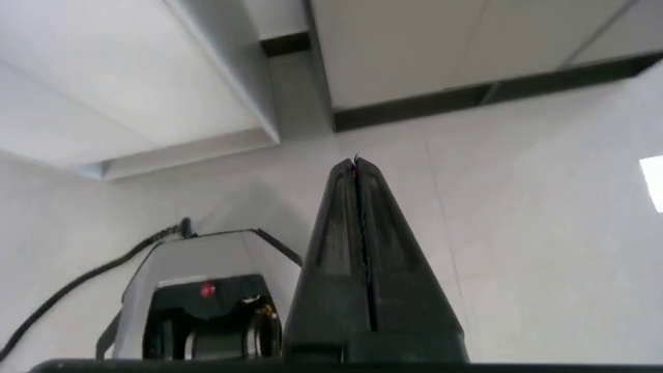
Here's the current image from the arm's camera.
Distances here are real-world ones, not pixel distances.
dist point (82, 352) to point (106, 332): 0.268 m.
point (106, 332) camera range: 0.811 m.
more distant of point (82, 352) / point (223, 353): Point (82, 352).
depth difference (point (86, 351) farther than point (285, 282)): 0.211 m.
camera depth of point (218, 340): 0.746 m.
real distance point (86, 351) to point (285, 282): 0.691 m.
